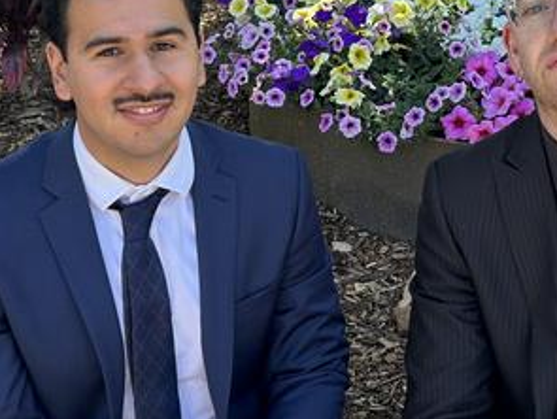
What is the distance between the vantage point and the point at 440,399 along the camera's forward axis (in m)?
2.16

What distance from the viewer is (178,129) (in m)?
2.11

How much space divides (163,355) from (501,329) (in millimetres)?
637

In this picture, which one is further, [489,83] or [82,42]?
[489,83]

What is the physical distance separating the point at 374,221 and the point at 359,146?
0.88ft

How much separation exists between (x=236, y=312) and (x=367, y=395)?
3.40 ft

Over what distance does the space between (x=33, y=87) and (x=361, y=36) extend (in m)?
1.59

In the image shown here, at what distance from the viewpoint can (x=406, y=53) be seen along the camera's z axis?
408 cm

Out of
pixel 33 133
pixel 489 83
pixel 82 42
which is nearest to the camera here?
pixel 82 42

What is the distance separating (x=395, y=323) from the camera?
3411mm

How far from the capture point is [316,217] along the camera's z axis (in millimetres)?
2322

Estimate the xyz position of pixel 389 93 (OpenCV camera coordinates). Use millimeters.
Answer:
(370, -385, 3756)

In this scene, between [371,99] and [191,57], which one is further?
[371,99]

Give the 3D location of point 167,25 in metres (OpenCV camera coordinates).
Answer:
(-0.20, -0.34, 2.11)

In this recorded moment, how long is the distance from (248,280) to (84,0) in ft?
1.97

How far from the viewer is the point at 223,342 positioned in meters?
2.16

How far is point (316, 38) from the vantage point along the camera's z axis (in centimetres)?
410

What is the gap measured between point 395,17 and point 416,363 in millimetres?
2010

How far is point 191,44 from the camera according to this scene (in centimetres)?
215

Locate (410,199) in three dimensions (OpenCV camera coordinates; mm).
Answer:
(445, -35, 3806)

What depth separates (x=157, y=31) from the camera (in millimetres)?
2100

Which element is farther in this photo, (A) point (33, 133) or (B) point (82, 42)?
(A) point (33, 133)

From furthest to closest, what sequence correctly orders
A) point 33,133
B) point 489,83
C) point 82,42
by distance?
point 33,133, point 489,83, point 82,42
